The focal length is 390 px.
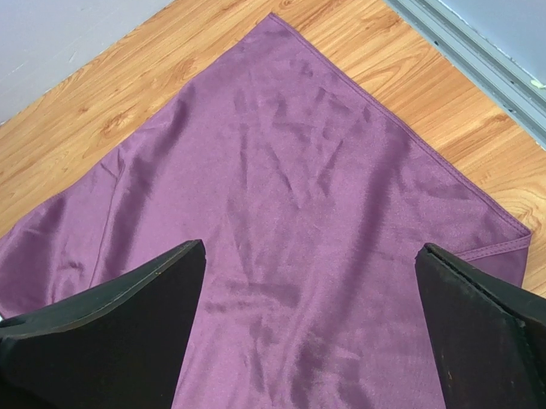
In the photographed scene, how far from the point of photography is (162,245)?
41.8 centimetres

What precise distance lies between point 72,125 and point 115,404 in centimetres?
54.7

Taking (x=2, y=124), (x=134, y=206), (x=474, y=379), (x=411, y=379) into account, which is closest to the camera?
(x=474, y=379)

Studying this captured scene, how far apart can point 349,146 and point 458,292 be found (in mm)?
286

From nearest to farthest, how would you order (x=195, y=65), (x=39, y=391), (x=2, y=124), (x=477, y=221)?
(x=39, y=391)
(x=477, y=221)
(x=195, y=65)
(x=2, y=124)

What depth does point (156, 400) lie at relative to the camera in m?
0.11

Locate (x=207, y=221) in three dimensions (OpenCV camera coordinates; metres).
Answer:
(-0.065, 0.017, 0.406)

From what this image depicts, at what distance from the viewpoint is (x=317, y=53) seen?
43.5cm

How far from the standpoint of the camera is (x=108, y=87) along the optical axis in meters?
0.56

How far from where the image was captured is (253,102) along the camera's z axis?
44.5cm

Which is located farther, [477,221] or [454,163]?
[454,163]

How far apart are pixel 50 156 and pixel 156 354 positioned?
1.719 ft

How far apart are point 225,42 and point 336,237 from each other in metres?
0.31

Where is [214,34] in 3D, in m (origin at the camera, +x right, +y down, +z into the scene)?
(-0.075, -0.223, 0.516)

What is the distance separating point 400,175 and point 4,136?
0.58 meters

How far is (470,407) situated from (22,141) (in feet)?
2.14

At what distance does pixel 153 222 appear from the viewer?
1.424 ft

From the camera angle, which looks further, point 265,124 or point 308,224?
point 265,124

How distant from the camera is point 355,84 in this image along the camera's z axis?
0.40 metres

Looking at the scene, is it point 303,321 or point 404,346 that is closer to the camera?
point 404,346

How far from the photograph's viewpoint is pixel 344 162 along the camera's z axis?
369mm

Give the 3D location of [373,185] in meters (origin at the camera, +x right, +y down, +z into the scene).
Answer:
(0.092, -0.018, 0.348)

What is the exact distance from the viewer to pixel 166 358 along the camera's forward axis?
0.12 meters
